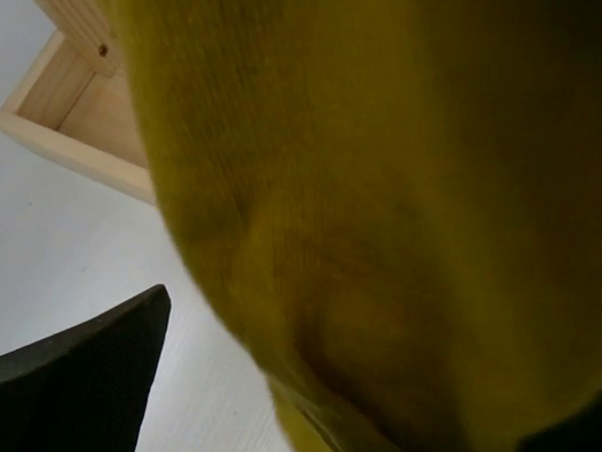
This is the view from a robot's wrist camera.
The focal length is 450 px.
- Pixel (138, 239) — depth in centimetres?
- Approx. 37.5 cm
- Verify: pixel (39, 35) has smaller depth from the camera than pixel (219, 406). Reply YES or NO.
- NO
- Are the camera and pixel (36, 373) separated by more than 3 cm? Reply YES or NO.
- YES
